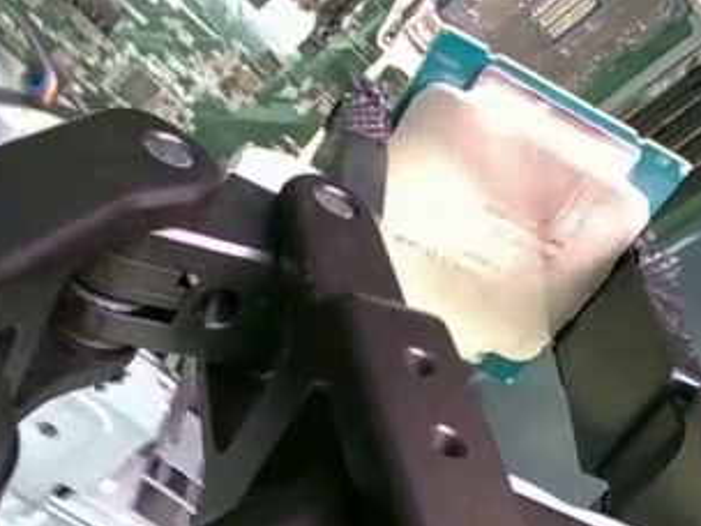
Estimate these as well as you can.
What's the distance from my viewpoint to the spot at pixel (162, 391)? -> It's 282 millimetres away.
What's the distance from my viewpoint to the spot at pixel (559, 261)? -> It's 147 millimetres away.
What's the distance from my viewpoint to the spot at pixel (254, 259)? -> It's 104 millimetres away.
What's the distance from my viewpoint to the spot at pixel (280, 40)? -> It's 298 millimetres away.
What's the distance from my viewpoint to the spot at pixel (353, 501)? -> It's 76 millimetres away.
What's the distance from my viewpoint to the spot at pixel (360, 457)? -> It's 77 millimetres away.
